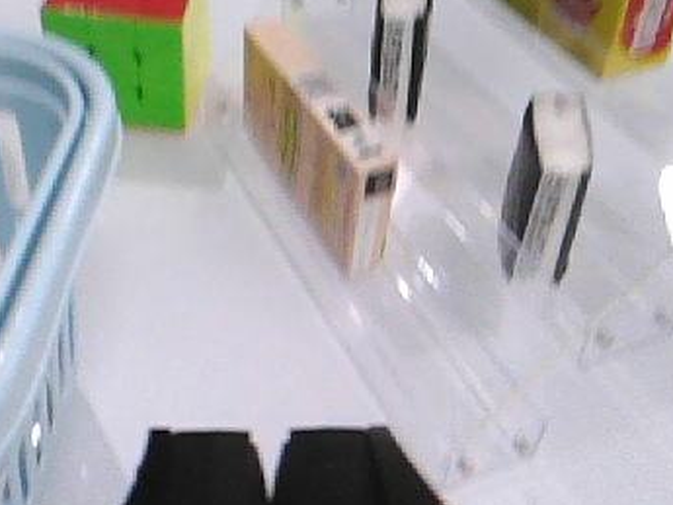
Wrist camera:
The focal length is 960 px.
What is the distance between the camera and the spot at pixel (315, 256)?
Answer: The spot at pixel (315, 256) sits 0.556 m from the camera.
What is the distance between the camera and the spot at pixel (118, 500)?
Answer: The spot at pixel (118, 500) sits 0.437 m from the camera.
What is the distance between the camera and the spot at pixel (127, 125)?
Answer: The spot at pixel (127, 125) sits 0.625 m from the camera.
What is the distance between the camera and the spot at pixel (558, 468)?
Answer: The spot at pixel (558, 468) sits 0.474 m from the camera.
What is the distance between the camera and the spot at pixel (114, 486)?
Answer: The spot at pixel (114, 486) sits 0.442 m from the camera.
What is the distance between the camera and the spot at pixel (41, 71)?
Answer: The spot at pixel (41, 71) sits 0.368 m from the camera.
